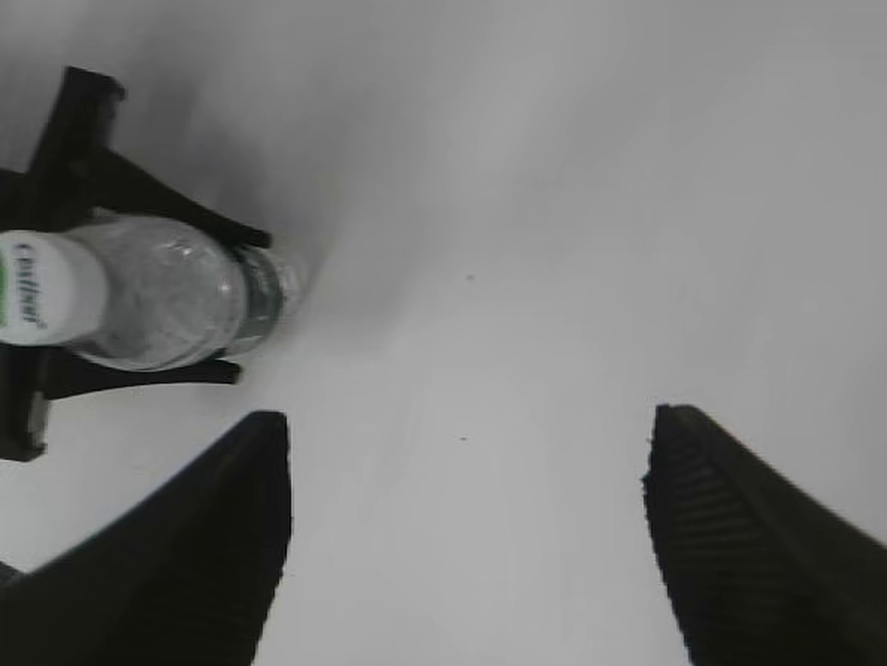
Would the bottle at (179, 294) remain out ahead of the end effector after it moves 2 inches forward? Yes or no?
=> Yes
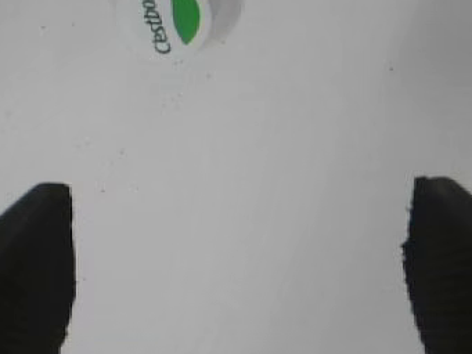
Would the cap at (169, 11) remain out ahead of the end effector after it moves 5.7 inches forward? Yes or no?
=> No
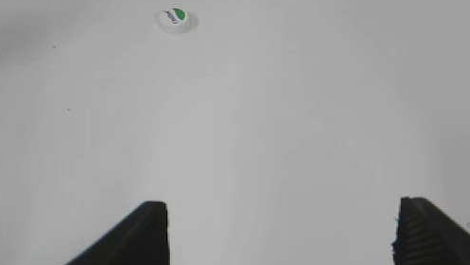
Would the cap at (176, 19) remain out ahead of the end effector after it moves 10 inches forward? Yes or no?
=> Yes
